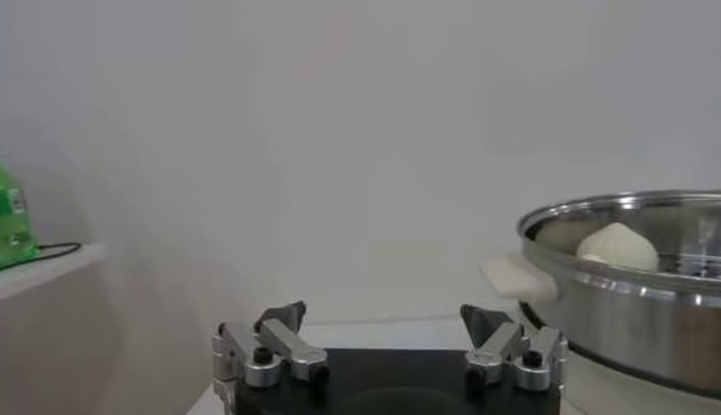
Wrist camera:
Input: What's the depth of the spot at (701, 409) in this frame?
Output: 23.9 cm.
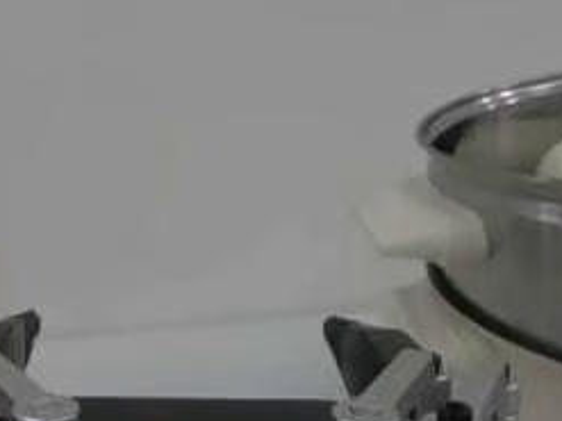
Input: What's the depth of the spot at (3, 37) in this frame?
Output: 64.4 cm.
